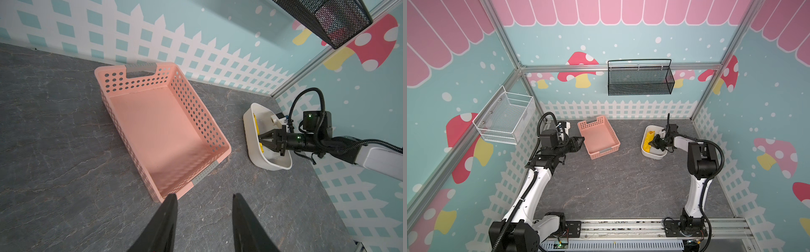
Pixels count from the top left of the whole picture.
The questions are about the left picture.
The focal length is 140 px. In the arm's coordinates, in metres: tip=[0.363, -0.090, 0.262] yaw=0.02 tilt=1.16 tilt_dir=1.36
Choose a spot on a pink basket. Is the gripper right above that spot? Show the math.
Pink basket: pixel (156, 130)
Spot straight below the gripper: (141, 223)
Gap right in the picture ~ -0.008 m (measured parallel to the ground, though from here the point appears right of the landing spot)
Gap up in the picture ~ 0.193 m
Picture right, in the arm's axes = (cos(yaw), sin(yaw)) = (cos(0.02), sin(0.02)) = (1.000, 0.020)
Picture up, in the arm's axes = (-sin(yaw), cos(yaw)) = (-0.020, 1.000)
Move = gap right * picture right + gap up * picture up = -0.008 * (1.000, 0.020) + 0.193 * (-0.020, 1.000) = (-0.012, 0.193) m
Target = tip + move = (0.363, -0.090) + (-0.012, 0.193) = (0.351, 0.103) m
Length of the move = sqrt((-0.012)**2 + 0.193**2) = 0.193 m
Lined up (within 0.02 m)? 0.193 >= 0.02, so no
